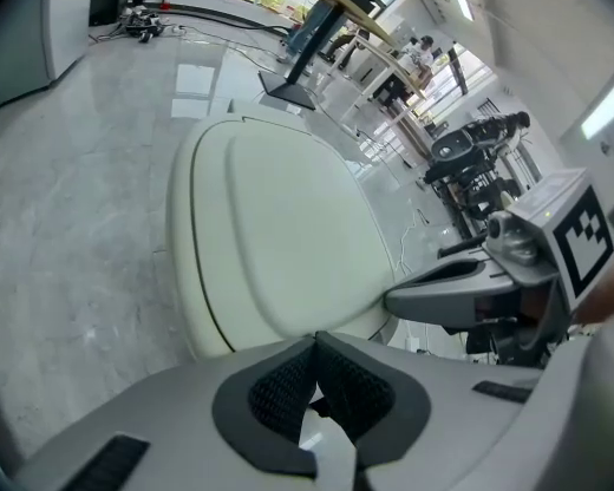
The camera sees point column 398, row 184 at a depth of 142 centimetres.
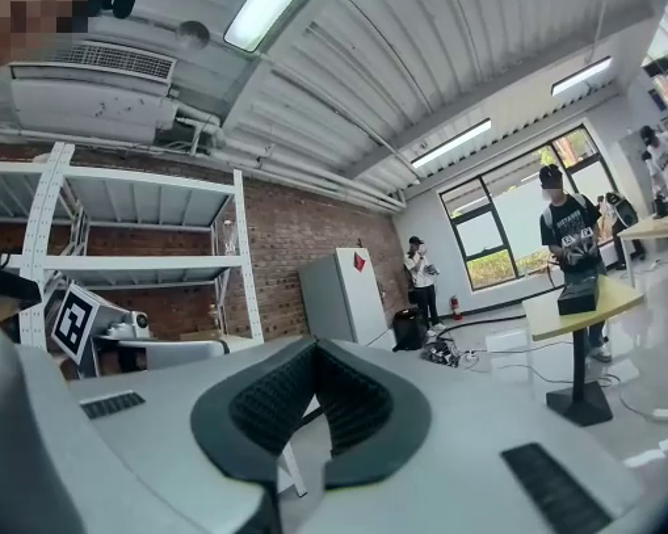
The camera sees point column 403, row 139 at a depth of 210 centimetres.
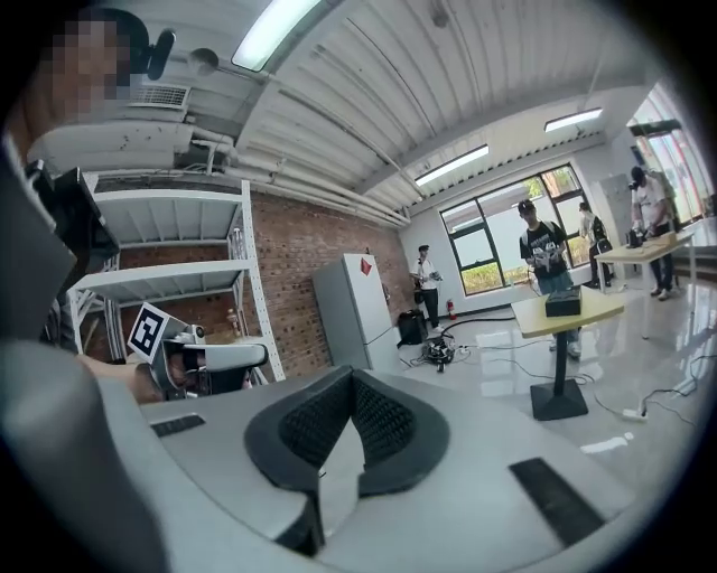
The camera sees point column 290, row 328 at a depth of 155 centimetres.
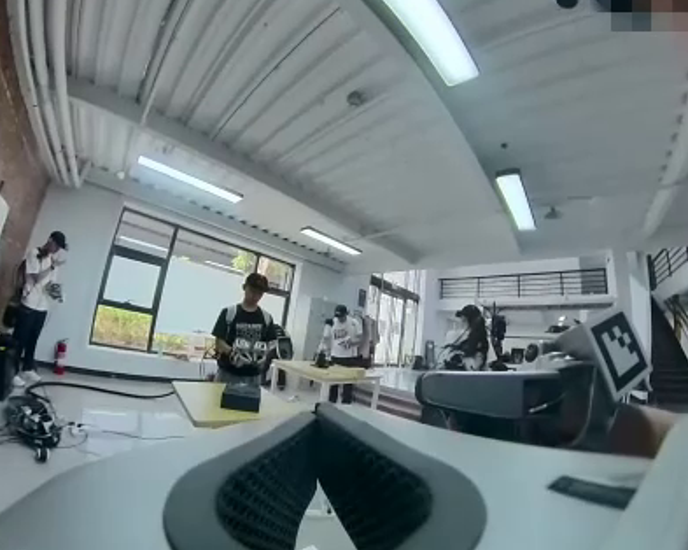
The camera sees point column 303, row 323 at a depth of 481 centimetres.
